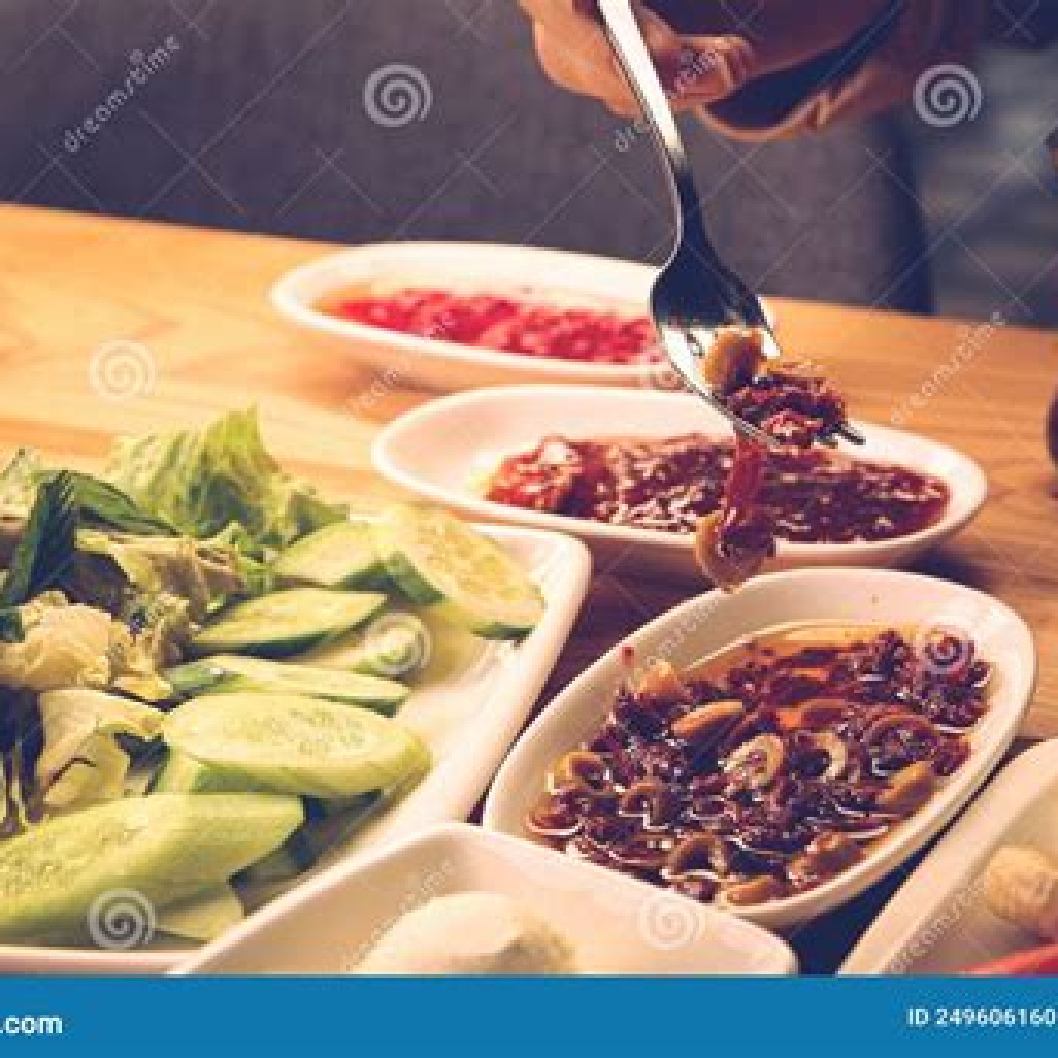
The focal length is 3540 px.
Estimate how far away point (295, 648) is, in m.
0.862
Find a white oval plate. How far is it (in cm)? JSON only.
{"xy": [583, 412], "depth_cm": 104.8}
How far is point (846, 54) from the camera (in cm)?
104.5
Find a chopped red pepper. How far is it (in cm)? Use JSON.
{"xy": [511, 326], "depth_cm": 112.8}
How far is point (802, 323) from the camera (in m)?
1.155
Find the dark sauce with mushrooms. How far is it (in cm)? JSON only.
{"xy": [768, 762], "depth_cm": 79.8}
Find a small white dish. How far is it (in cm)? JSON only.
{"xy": [515, 873], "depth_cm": 74.5}
